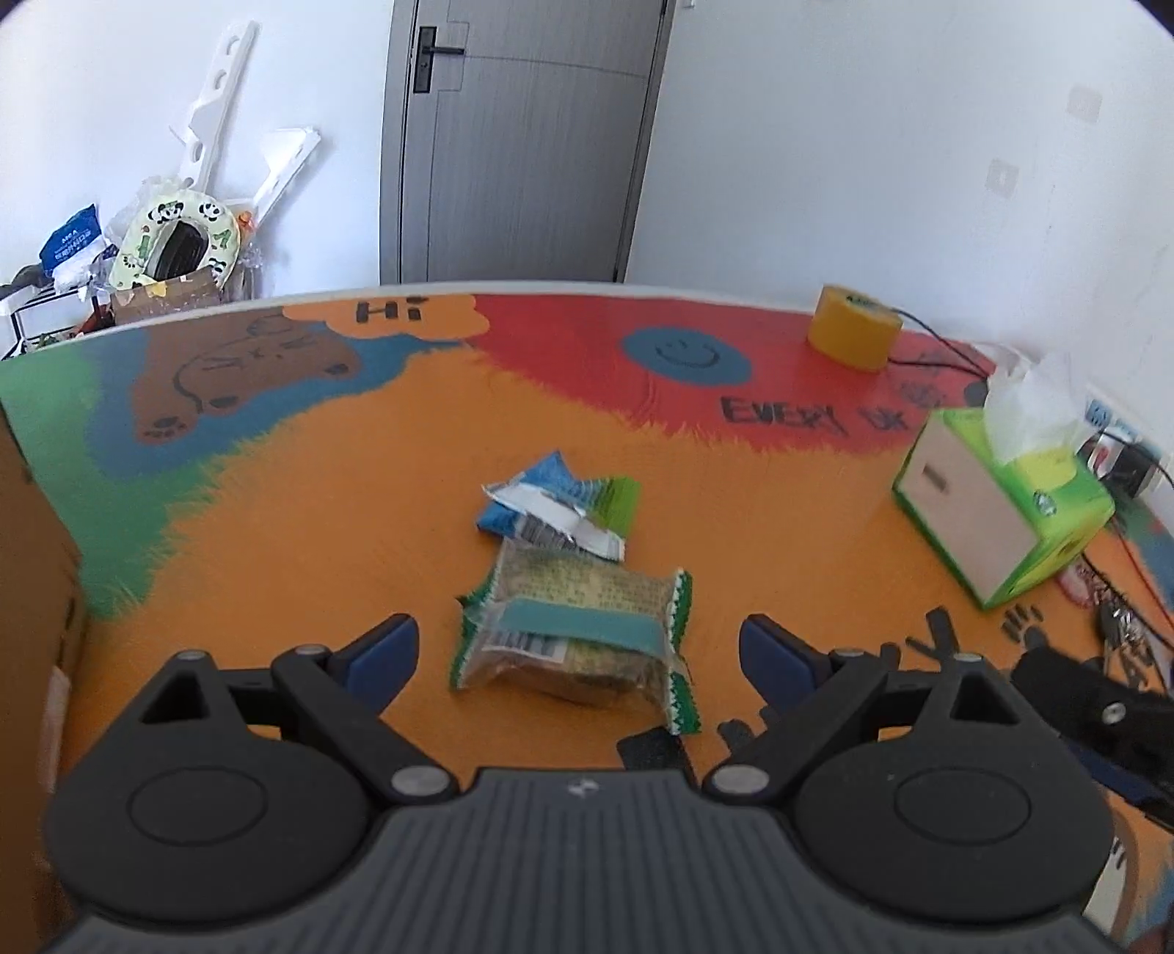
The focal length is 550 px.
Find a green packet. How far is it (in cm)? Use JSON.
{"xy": [577, 627], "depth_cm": 16.3}
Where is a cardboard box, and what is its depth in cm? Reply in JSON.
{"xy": [1004, 525], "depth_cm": 20.2}
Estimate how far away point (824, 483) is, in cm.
28.0
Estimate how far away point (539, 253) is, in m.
1.76
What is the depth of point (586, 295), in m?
0.43
